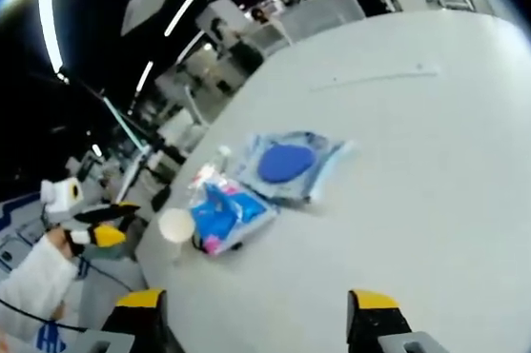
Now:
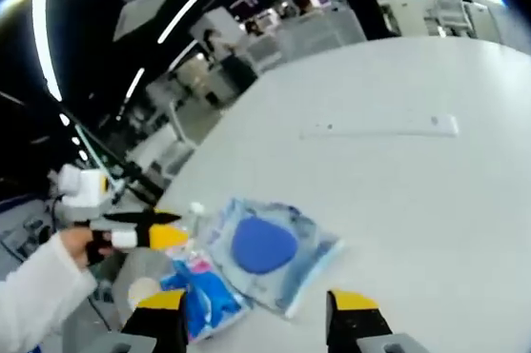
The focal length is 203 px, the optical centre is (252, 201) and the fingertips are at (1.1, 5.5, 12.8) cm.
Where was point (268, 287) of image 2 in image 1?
[292, 187]
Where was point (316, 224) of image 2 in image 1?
[328, 139]
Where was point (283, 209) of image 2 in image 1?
[301, 135]
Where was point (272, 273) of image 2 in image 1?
[294, 179]
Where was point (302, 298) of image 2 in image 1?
[322, 192]
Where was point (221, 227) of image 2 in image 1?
[247, 161]
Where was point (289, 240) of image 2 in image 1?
[306, 153]
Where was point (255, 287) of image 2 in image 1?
[280, 190]
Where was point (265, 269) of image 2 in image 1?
[288, 177]
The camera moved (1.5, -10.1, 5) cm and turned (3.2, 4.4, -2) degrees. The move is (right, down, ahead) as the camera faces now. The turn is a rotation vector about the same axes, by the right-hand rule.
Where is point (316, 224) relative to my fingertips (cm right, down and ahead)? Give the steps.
In image 1: (328, 139)
Lens distortion: too large to triangulate
Estimated depth ≈ 23.3 cm
Right of the camera ≈ 7.6 cm
Down from the camera ≈ 2.6 cm
From the fingertips = (right, down, depth) - fingertips = (7.6, 2.6, 23.3) - (1.1, 5.5, 12.8) = (6.5, -2.9, 10.5) cm
Between the fingers? no
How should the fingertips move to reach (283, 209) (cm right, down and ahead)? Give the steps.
In image 1: (301, 135)
Lens distortion: too large to triangulate
Estimated depth ≈ 27.7 cm
Right of the camera = (x - centre x) × depth / focal length = (283 - 252) × 27.7 / 203 = 4.2 cm
Down from the camera = (y - centre y) × depth / focal length = (209 - 201) × 27.7 / 203 = 1.1 cm
From the fingertips = (right, down, depth) - fingertips = (4.2, 1.1, 27.7) - (1.1, 5.5, 12.8) = (3.1, -4.4, 14.9) cm
Between the fingers? no
